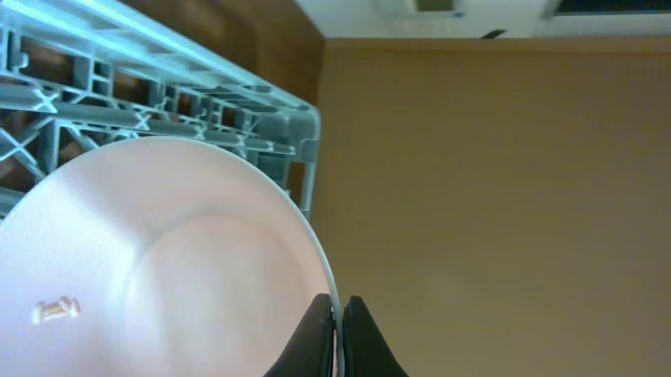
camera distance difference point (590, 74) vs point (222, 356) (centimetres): 41.2
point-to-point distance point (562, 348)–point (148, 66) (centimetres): 68.4
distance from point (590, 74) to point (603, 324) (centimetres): 39.7
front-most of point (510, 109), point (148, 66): point (148, 66)
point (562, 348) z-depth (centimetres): 54.3
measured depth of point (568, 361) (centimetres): 53.9
